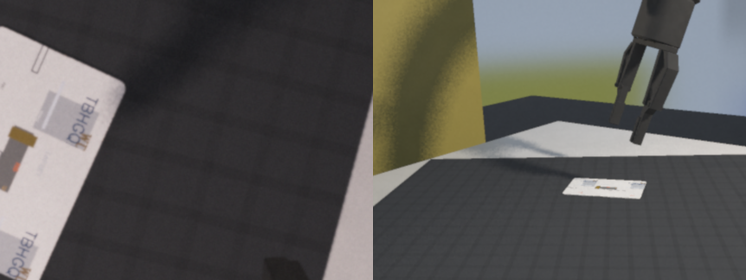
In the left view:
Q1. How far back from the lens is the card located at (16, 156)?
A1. 20.3 centimetres.

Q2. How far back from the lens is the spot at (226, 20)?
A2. 21.1 centimetres.

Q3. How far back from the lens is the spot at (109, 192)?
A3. 20.7 centimetres.

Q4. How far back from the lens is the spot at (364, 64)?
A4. 21.7 centimetres.

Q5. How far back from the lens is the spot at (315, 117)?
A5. 21.5 centimetres.

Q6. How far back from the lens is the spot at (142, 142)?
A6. 20.8 centimetres.

